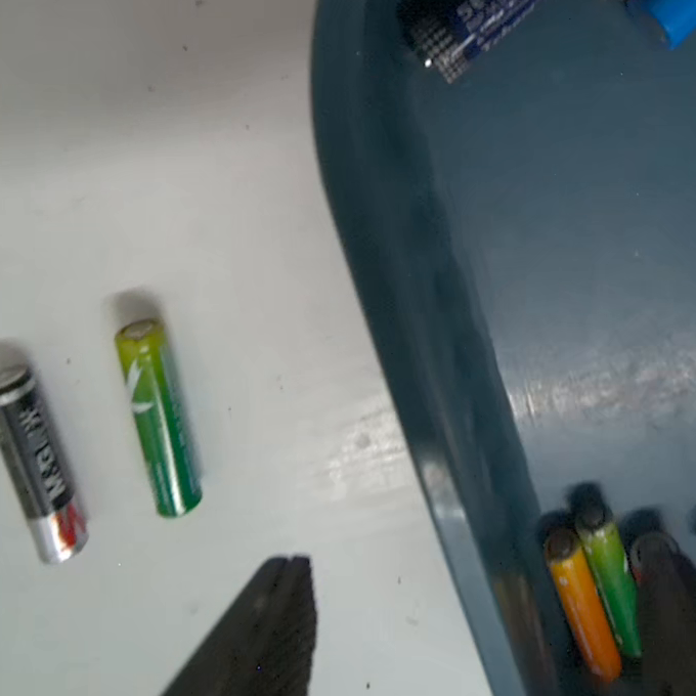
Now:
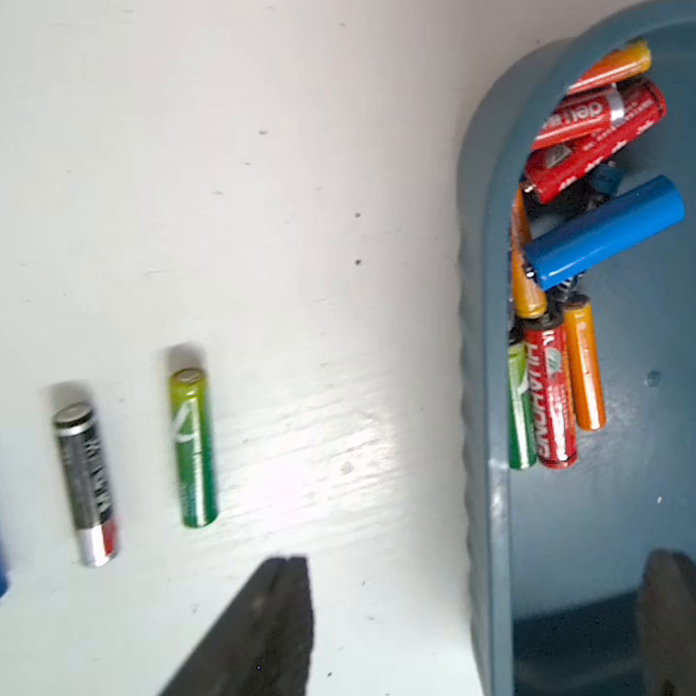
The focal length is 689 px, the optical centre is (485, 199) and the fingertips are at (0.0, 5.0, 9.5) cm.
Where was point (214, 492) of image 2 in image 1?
[192, 473]
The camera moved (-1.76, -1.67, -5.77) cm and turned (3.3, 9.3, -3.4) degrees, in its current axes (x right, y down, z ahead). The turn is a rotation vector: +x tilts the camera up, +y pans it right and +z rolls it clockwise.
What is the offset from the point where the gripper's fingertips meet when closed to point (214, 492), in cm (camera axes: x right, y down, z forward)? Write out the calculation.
Match in image 1: (192, 473)
Lens distortion: small
Without the rotation = (192, 473) rotated by (-3.3, -9.3, 3.4) degrees = (19, 525)
Parallax in x = 19 − 214 = -195 px
Pixels from centre = 19 − 485 = -466 px
Depth = (focal length × move right − pixels from centre × move ahead) / parallax = (689 × (-1.76) − (-466) × (-5.77)) / (-195) = (-1212.64 − 2688.82) / (-195) = -3901.46 / (-195) = 20.0 cm
Right of the camera ≈ -7.9 cm
Down from the camera ≈ 8.0 cm
From the fingertips = (right, down, depth) − fingertips = (-7.9, 8.0, 20.0) − (0.0, 5.0, 9.5) = (-7.9, 3.0, 10.5) cm
Would the fingertips close on that exact spot? no
